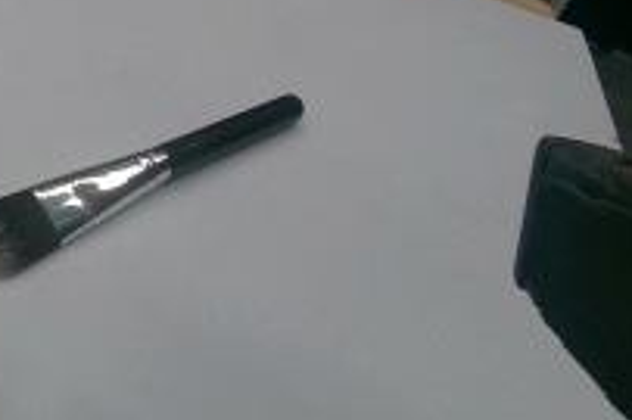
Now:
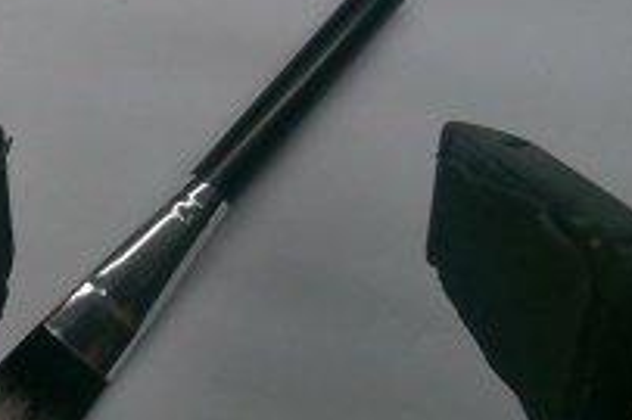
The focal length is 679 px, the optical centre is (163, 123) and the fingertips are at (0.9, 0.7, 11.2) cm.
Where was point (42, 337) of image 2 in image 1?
[24, 193]
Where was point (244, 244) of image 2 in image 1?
[170, 212]
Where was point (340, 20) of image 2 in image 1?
[260, 110]
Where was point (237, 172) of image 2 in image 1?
[183, 155]
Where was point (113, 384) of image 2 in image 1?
[65, 248]
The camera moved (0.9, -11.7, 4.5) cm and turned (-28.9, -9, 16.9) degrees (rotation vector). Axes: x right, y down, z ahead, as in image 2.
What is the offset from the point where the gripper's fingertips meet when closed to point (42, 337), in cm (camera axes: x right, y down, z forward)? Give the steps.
Match in image 1: (24, 193)
Lens distortion: small
Without the rotation = (24, 193) rotated by (28.9, 9, -16.9) degrees = (102, -134)
Disparity in y = -134 - 337 = -471 px
Pixels from centre = -134 - 123 = -257 px
Depth = (focal length × move down - pixels from centre × move ahead) / disparity = (679 × (-11.7) - (-257) × 4.5) / (-471) = (-7944.3 - (-1156.5)) / (-471) = -6787.8 / (-471) = 14.4 cm
Right of the camera = (x - centre x) × depth / focal length = (42 - 163) × 14.4 / 679 = -2.6 cm
Down from the camera = (y - centre y) × depth / focal length = (337 - 123) × 14.4 / 679 = 4.5 cm
Offset = (right, down, depth) - fingertips = (-2.6, 4.5, 14.4) - (0.9, 0.7, 11.2) = (-3.5, 3.8, 3.2) cm
Is that point where the fingertips would close? no
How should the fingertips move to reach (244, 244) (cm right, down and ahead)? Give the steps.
Match in image 1: (170, 212)
Lens distortion: small
Without the rotation = (170, 212) rotated by (28.9, 9, -16.9) degrees = (256, -164)
Disparity in y = -164 - 244 = -408 px
Pixels from centre = -164 - 123 = -287 px
Depth = (focal length × move down - pixels from centre × move ahead) / disparity = (679 × (-11.7) - (-287) × 4.5) / (-408) = (-7944.3 - (-1291.5)) / (-408) = -6652.8 / (-408) = 16.3 cm
Right of the camera = (x - centre x) × depth / focal length = (244 - 163) × 16.3 / 679 = 1.9 cm
Down from the camera = (y - centre y) × depth / focal length = (244 - 123) × 16.3 / 679 = 2.9 cm
Offset = (right, down, depth) - fingertips = (1.9, 2.9, 16.3) - (0.9, 0.7, 11.2) = (1.0, 2.2, 5.1) cm
Is that point where the fingertips would close? no
